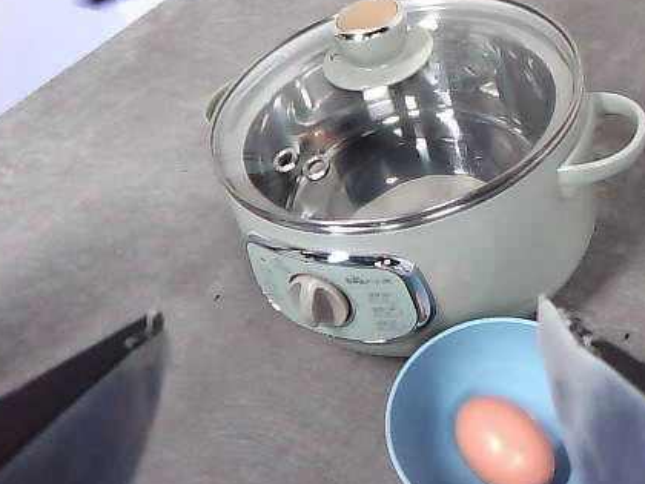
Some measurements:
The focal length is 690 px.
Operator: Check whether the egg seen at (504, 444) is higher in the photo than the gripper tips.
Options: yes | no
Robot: no
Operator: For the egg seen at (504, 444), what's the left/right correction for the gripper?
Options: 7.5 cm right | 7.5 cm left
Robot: 7.5 cm right
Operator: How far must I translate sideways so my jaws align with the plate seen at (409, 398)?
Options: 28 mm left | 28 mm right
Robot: 28 mm right
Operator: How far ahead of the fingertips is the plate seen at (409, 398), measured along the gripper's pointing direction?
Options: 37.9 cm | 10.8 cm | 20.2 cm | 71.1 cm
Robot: 20.2 cm
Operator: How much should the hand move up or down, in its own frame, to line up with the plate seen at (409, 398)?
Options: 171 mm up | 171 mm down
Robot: 171 mm down
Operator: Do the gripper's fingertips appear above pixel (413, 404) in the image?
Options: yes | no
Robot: yes
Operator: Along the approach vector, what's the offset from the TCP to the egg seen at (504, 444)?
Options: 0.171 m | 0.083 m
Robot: 0.171 m
